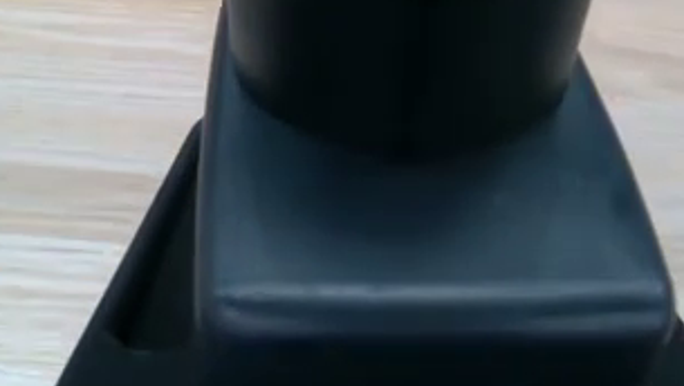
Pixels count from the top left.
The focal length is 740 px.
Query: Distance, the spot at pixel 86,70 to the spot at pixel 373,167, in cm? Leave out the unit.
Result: 29.8
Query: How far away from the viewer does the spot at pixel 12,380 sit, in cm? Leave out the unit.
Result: 22.6
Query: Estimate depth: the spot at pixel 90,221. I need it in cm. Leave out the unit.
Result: 27.2
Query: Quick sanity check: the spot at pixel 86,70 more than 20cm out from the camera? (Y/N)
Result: Y
